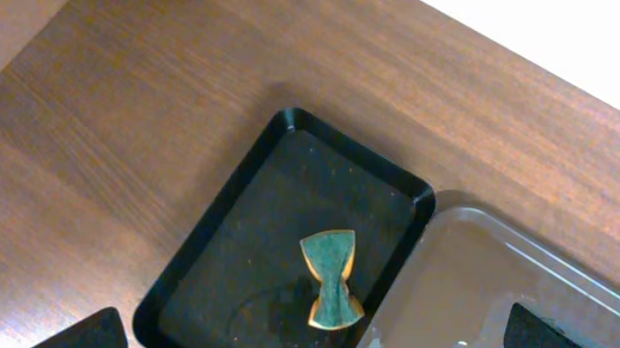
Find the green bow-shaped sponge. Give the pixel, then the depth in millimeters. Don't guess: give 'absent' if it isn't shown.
329,278, 368 millimetres
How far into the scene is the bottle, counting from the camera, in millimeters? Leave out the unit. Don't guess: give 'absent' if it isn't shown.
absent
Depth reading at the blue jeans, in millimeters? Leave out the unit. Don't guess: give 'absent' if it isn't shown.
absent
